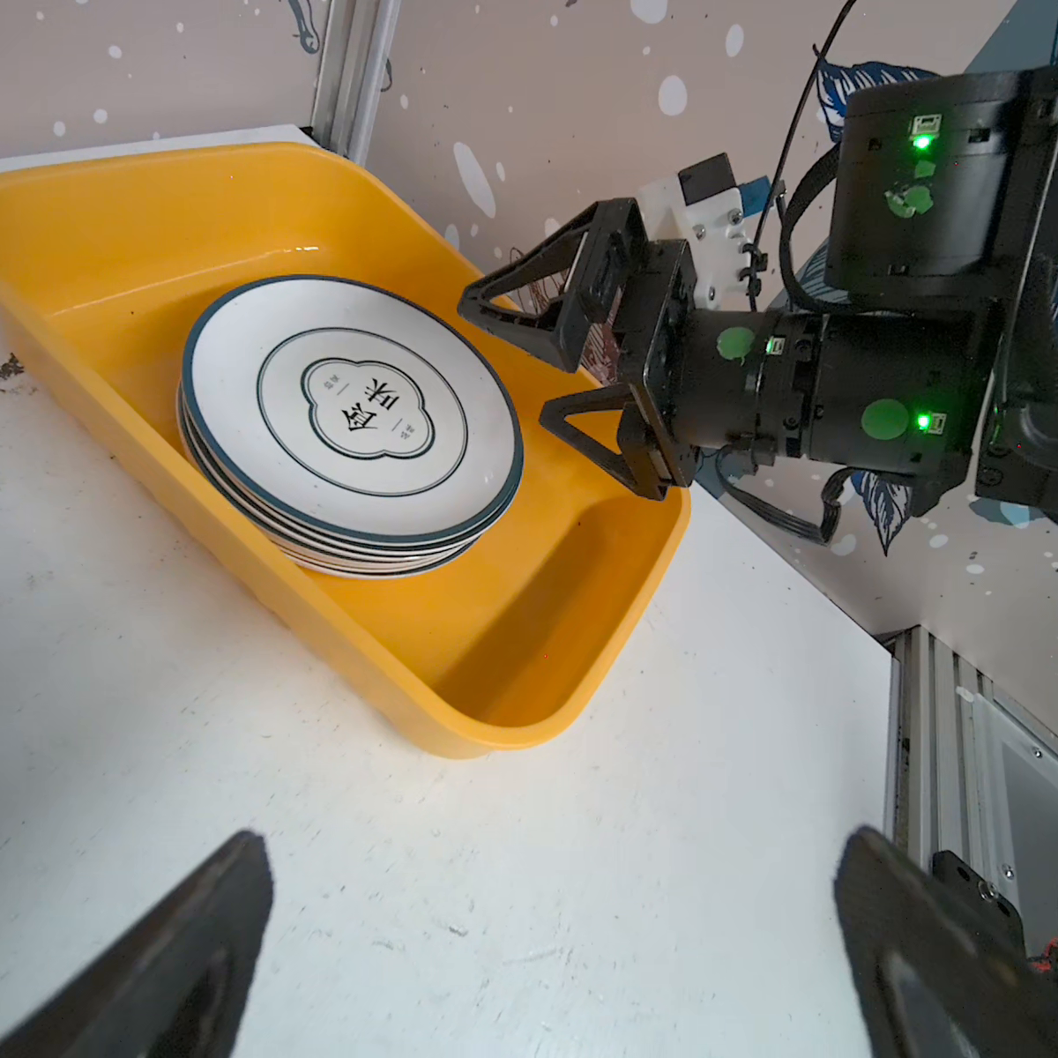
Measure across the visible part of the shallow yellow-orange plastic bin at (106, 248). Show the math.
True size ≈ 35.2 cm
Opposite edges: (85, 162), (608, 667)
Size in the image = √((608 − 85)² + (667 − 162)²) = 727 px
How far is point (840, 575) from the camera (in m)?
0.590
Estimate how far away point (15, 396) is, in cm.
29.4
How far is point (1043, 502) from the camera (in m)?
0.183
